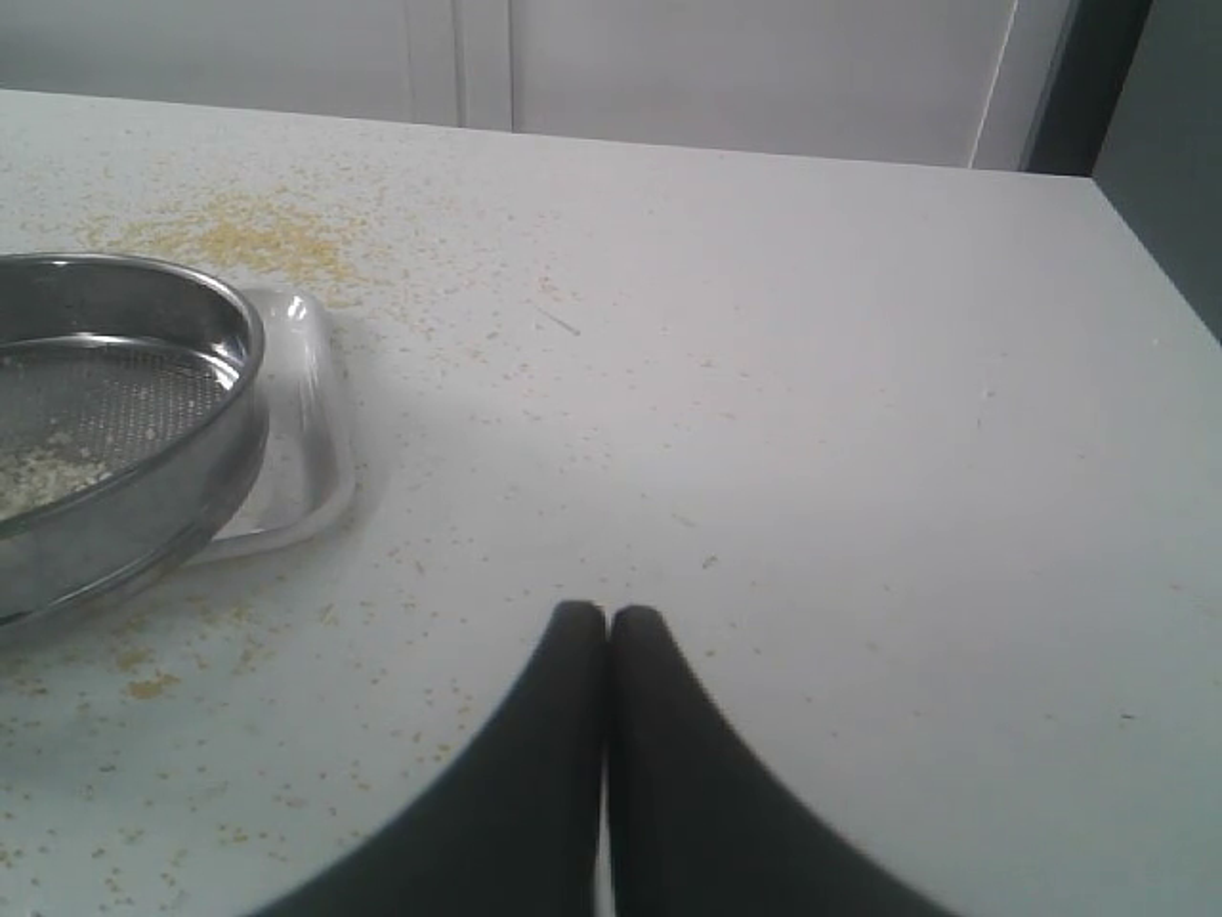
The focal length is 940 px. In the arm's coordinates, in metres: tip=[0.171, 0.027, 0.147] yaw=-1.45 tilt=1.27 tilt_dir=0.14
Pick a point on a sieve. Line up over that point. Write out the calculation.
Sieve: pixel (132, 440)
Spot straight below the gripper: below the picture
Gap right in the picture ≈ -0.194 m
Gap up in the picture ≈ 0.224 m
Picture right, in the arm's axes = (cos(yaw), sin(yaw)) = (cos(-1.45), sin(-1.45)) = (0.121, -0.993)
Picture up, in the arm's axes = (-sin(yaw), cos(yaw)) = (0.993, 0.121)
Move = gap right · picture right + gap up · picture up = -0.194 · (0.121, -0.993) + 0.224 · (0.993, 0.121) = (0.199, 0.220) m
Goal = tip + move = (0.171, 0.027) + (0.199, 0.220) = (0.370, 0.247) m
Length of the move = √(0.199² + 0.220²) = 0.297 m
Lined up before the move (within 0.02 m)? 0.297 ≥ 0.02, so no
